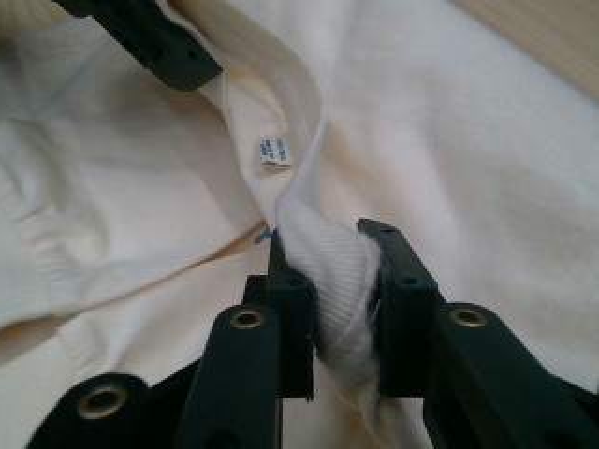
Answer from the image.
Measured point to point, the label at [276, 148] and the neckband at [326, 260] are 6 centimeters apart.
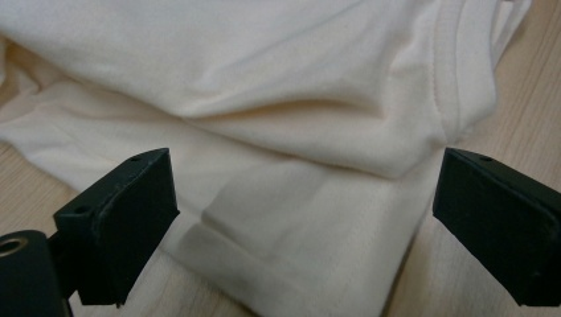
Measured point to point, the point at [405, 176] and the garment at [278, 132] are 6 centimeters apart.
